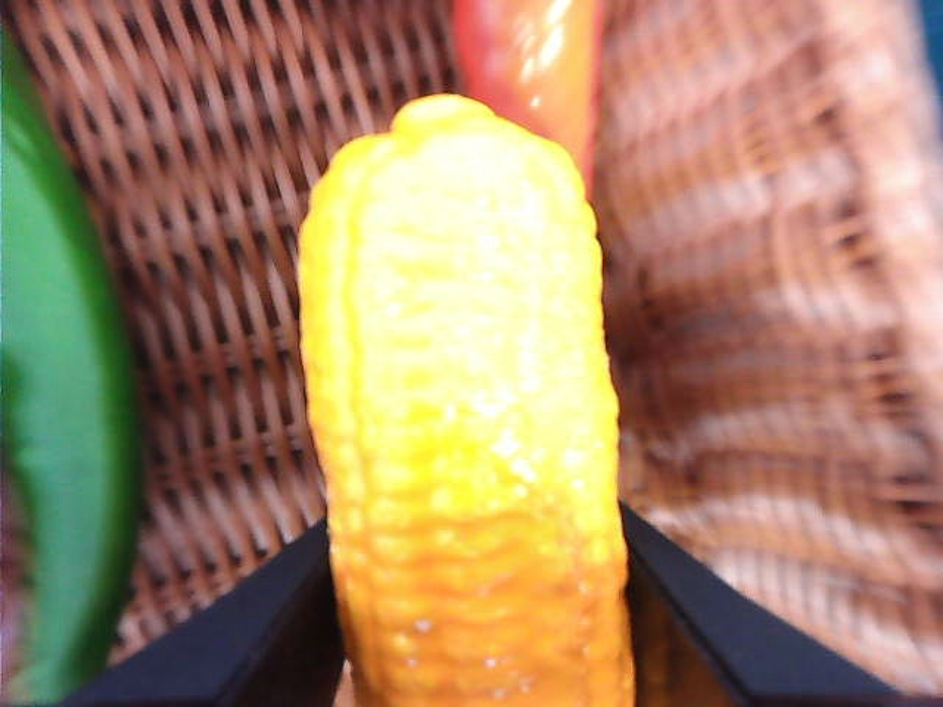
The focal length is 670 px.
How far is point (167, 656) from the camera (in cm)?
7.4
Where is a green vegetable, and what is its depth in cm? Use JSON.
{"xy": [59, 444], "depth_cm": 11.7}
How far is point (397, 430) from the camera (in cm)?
7.9
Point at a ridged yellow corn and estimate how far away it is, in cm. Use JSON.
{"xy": [464, 414], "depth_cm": 7.9}
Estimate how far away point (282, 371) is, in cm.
13.8
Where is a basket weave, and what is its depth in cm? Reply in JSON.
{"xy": [208, 221], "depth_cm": 13.4}
